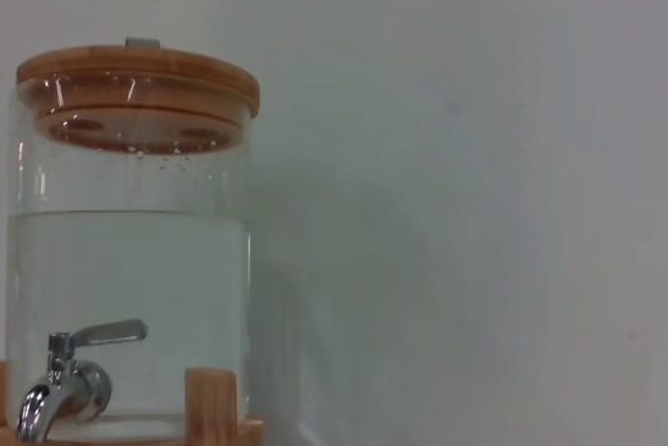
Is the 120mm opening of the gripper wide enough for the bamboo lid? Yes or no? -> Yes
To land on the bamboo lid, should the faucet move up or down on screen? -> Up
